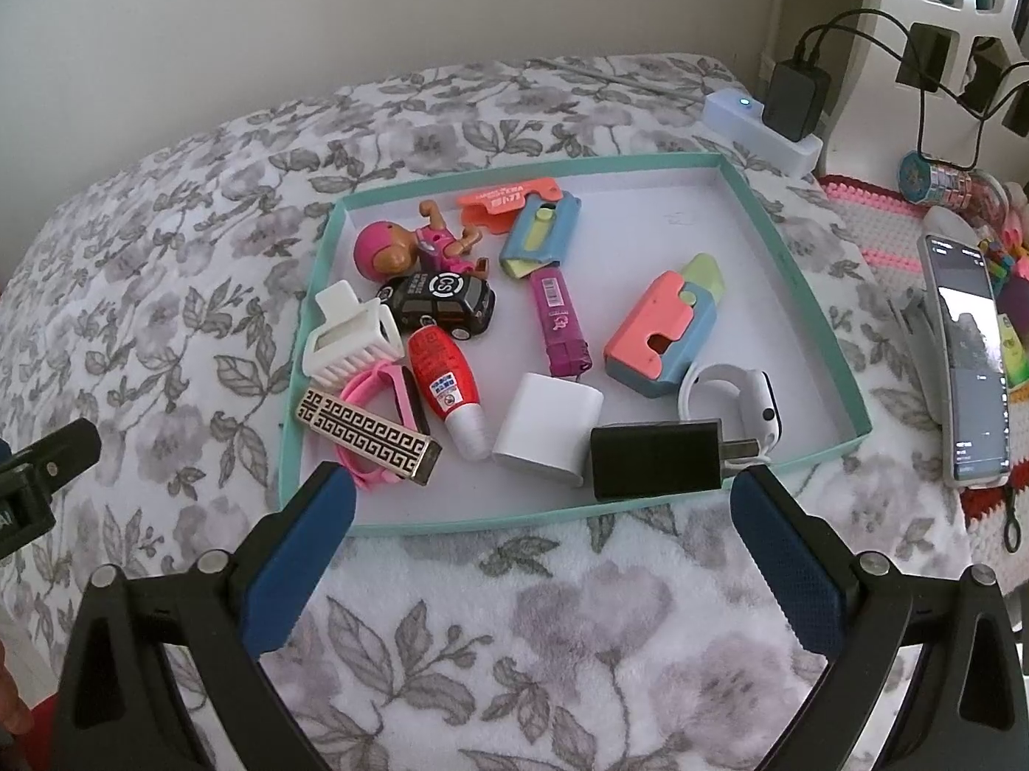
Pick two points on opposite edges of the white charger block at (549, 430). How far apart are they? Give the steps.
Actual size ~ 4.3 cm
Endpoints: (536, 468), (567, 380)
Size in the image = sqrt((567 - 536)**2 + (468 - 380)**2) = 93 px
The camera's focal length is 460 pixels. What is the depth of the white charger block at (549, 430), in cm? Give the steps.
Depth = focal length * actual size / size in the image = 460 * 4.3 / 93 = 21.3 cm
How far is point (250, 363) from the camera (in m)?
0.261
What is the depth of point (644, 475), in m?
0.165
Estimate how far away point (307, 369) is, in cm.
21.8
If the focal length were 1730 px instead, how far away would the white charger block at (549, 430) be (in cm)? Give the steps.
Depth = focal length * actual size / size in the image = 1730 * 4.3 / 93 = 80.0 cm
